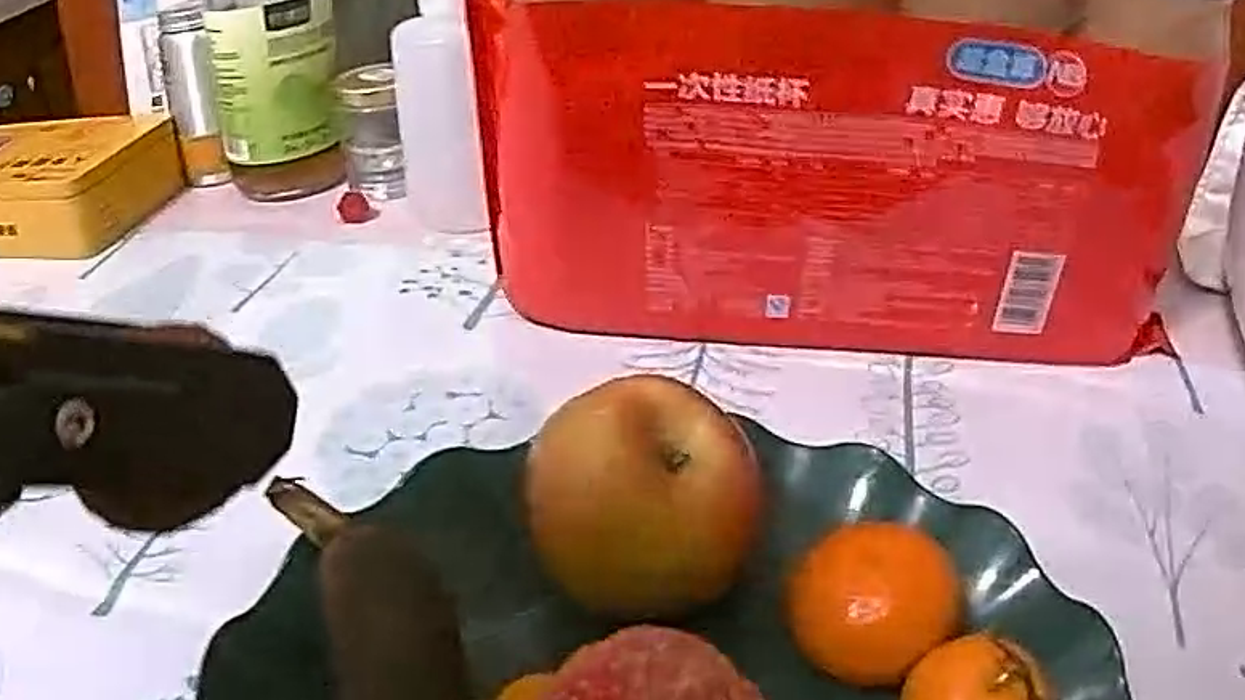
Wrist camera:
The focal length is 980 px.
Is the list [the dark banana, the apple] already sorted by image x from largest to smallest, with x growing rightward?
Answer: No
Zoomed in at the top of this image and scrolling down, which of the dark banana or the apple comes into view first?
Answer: The apple
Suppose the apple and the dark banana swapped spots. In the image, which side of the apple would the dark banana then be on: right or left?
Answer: Right
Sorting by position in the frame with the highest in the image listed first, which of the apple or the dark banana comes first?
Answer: The apple
